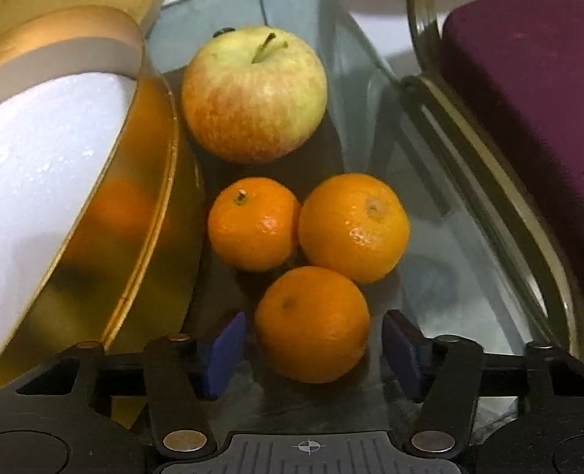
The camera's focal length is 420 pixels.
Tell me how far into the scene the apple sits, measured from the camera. approximately 0.190 m
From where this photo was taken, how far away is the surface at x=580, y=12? approximately 0.285 m
